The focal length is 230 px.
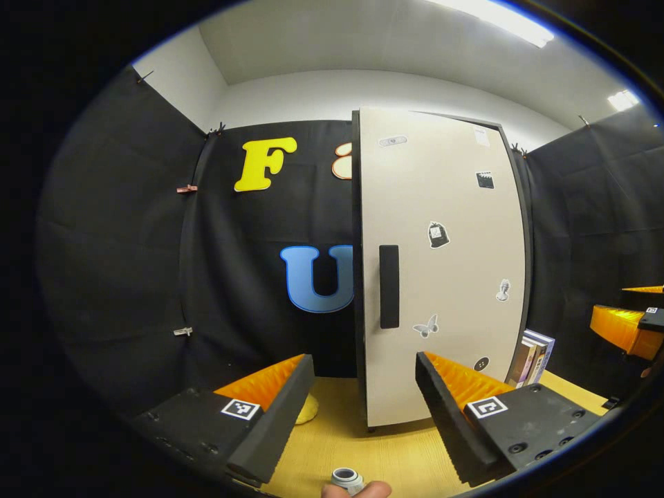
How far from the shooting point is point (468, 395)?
0.077m

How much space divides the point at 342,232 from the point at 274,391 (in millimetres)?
809

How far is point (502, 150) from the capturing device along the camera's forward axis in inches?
13.46

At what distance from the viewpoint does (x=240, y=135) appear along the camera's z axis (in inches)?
37.47

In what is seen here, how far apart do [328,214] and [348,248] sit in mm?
183

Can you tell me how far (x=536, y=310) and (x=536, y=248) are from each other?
0.419 metres

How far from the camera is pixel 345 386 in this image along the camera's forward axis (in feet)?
2.445

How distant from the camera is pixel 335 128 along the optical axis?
3.176ft

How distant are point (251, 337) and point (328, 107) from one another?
1.364 m

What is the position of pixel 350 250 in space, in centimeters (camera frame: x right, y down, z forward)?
(7.2, 0.8, 87.4)

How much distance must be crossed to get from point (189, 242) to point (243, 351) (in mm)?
608

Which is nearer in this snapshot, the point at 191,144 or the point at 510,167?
the point at 510,167

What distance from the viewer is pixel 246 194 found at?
3.028ft

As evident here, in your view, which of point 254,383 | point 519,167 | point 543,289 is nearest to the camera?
point 254,383

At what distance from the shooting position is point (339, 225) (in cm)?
89.4

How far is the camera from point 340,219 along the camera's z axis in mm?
897

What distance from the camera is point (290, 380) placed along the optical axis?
117 millimetres

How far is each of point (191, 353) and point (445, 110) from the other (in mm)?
1966

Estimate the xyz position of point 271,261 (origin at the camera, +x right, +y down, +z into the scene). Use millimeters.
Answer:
(-252, 59, 893)

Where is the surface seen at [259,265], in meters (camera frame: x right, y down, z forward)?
(-0.306, 0.076, 0.897)

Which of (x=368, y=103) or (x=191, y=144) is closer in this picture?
(x=191, y=144)

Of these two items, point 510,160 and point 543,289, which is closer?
point 510,160

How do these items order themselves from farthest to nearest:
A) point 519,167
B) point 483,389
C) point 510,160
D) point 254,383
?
point 519,167 > point 510,160 > point 254,383 > point 483,389
